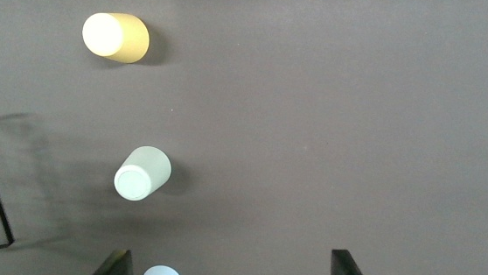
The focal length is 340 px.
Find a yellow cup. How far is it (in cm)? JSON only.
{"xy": [117, 36], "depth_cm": 45.4}
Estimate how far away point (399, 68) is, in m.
0.542
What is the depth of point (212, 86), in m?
0.553
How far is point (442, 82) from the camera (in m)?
0.546
